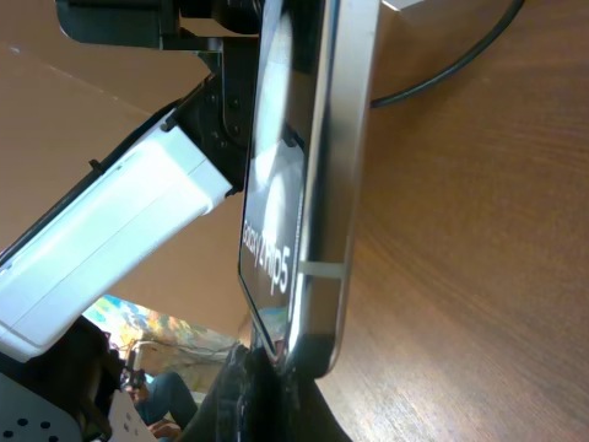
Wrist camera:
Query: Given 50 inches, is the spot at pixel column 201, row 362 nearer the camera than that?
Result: no
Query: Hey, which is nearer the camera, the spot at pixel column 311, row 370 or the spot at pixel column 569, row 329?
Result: the spot at pixel column 311, row 370
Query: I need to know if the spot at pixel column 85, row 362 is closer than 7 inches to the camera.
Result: no
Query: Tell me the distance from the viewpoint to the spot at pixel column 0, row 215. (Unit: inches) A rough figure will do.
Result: ~29 inches
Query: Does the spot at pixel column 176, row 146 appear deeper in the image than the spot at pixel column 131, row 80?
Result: no
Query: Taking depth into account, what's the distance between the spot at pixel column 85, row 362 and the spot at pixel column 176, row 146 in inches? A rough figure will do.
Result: ~7 inches
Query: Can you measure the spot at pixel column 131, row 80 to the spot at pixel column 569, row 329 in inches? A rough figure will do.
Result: ~29 inches
